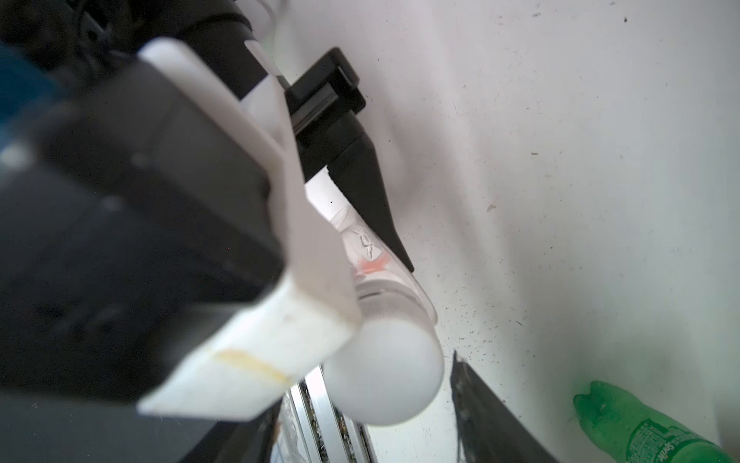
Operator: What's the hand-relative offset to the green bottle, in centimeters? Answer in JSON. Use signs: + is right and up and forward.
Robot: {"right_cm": 25, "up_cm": -17, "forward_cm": 7}
